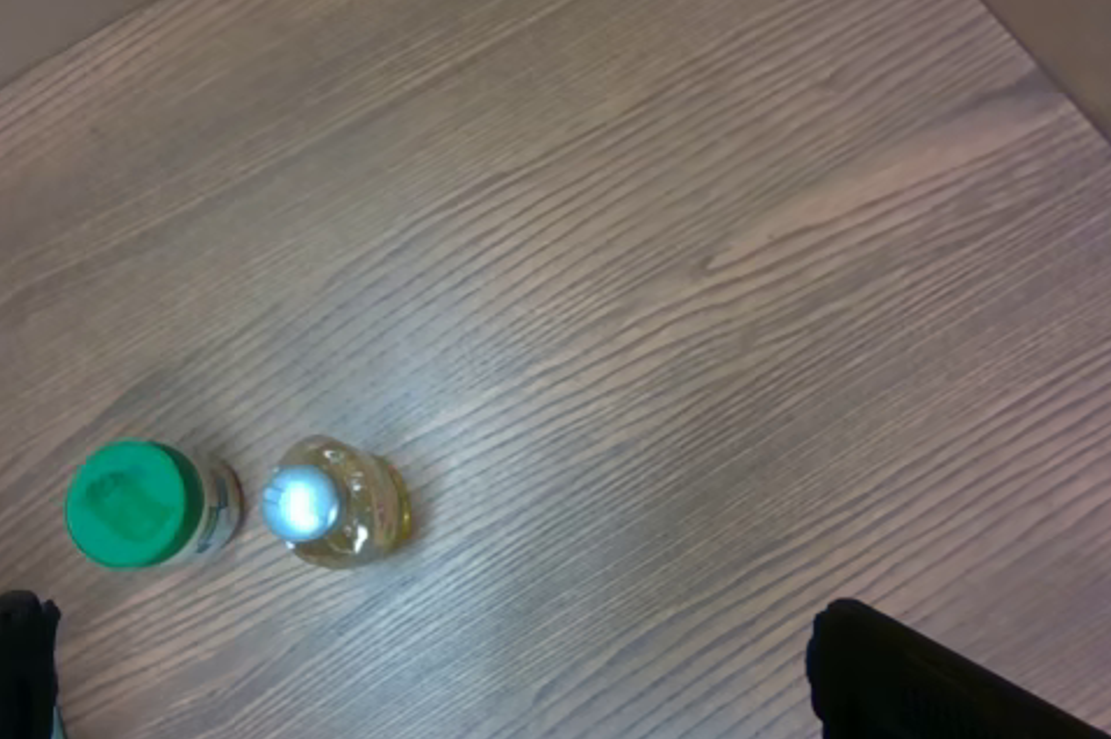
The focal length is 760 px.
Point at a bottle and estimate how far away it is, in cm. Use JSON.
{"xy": [335, 505], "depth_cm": 36.7}
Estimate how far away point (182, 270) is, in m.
0.500
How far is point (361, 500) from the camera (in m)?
0.385
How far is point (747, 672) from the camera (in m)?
0.422
